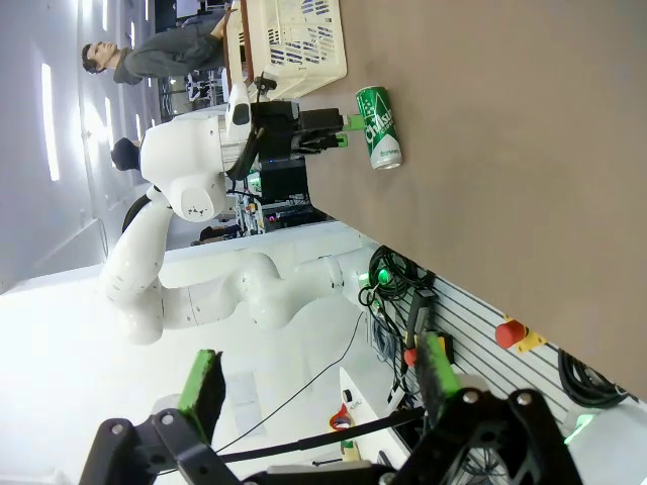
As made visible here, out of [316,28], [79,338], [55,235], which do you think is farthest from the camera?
[55,235]

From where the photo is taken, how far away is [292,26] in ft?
2.038

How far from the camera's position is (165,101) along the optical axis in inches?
244.73

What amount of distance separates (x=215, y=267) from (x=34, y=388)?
144.2 centimetres

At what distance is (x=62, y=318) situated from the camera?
158.1cm

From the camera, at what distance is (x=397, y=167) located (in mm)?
595

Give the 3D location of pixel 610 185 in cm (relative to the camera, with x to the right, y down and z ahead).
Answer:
(25.1, -5.7, 24.4)

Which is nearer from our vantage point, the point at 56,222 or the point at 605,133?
the point at 605,133

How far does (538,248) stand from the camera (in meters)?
0.345

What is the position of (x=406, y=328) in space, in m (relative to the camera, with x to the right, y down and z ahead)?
(0.210, 0.198, 0.882)

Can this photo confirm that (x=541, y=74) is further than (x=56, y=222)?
No

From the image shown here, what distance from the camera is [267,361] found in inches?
81.14

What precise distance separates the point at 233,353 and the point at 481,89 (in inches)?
75.05

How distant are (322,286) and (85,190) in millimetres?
3466

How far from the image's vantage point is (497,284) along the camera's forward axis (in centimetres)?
41.8

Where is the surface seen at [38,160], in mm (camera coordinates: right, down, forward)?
(-2375, -753, 2317)

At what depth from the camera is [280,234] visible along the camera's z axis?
2075 millimetres

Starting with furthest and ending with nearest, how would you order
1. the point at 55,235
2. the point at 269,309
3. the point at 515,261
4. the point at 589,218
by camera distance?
the point at 55,235, the point at 269,309, the point at 515,261, the point at 589,218

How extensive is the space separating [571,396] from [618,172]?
13.26 inches

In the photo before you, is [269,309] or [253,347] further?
[253,347]

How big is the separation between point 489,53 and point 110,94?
17.205 ft

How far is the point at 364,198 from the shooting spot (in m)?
0.744

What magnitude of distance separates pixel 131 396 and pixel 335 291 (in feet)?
5.291
